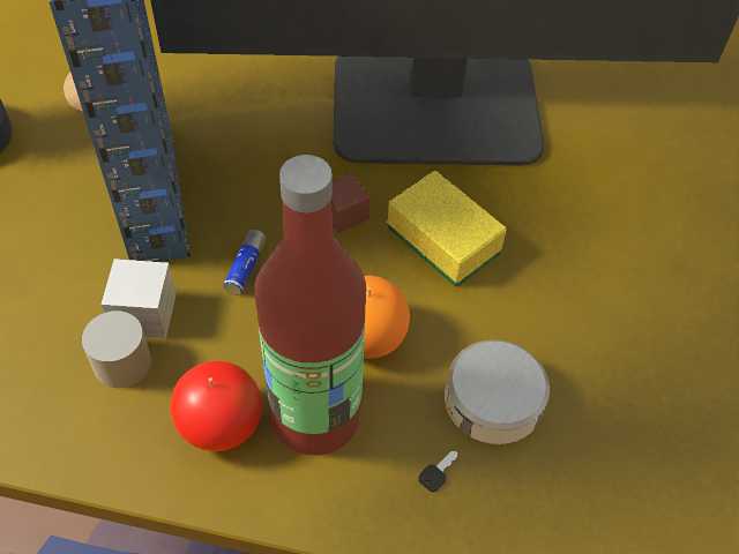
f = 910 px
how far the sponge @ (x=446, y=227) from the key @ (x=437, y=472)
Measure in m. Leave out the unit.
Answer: 0.229
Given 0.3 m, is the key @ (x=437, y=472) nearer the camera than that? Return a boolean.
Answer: False
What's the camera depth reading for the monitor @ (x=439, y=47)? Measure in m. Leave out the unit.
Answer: 0.915
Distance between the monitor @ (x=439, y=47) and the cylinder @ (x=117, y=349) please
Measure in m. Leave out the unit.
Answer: 0.435
